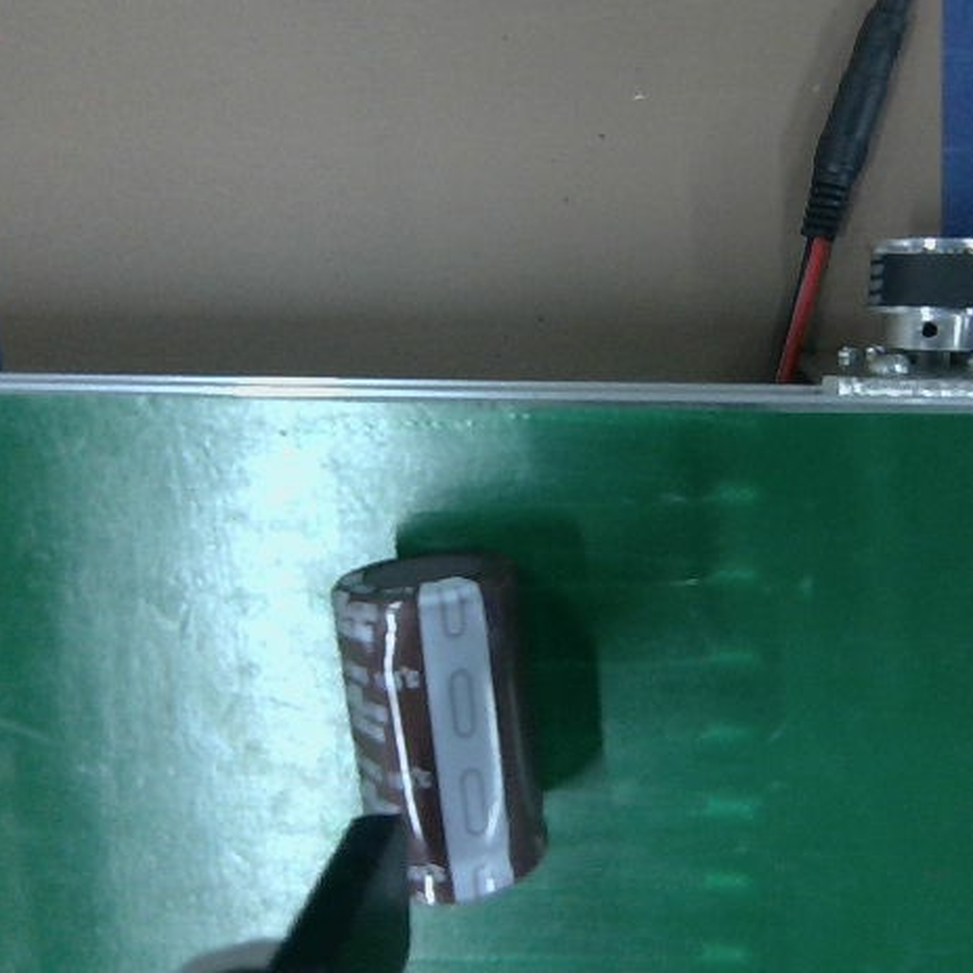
Q: How much up-down offset separates the capacitor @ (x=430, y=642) from the TCP's approach line in the tool frame? (Unit: mm)
A: up 31mm
Q: Determine whether the capacitor is positioned to the right of the gripper in the frame. (Y/N)
A: N
